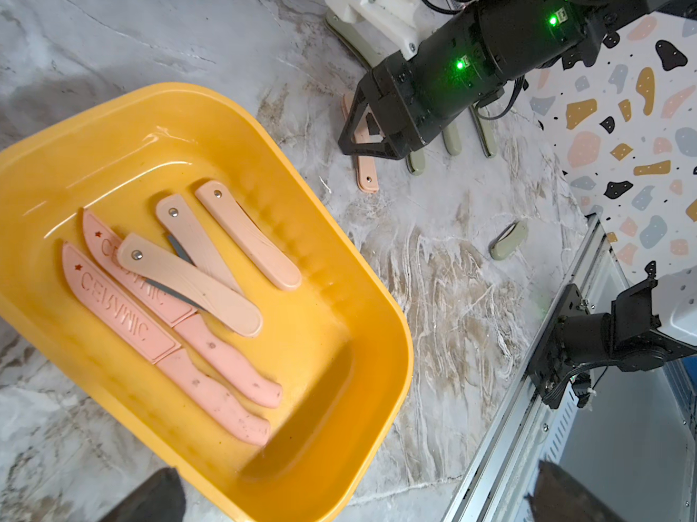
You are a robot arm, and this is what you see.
Prompt: Tell me how much farther the gripper must advance to line up with the yellow tub at (x=168, y=136).
Response: roughly 0.185 meters

Prompt: Are my fingertips within 0.3 meters of the salmon-pink knife at (x=91, y=283)?
Response: yes

Prompt: Is the yellow tub at (x=168, y=136) located at the right of the gripper, in this picture?
Response: no

Prompt: Relative to the claw's center line in the wrist camera, how far up or down is the yellow tub at (x=168, y=136)?
Response: 0.063 meters up

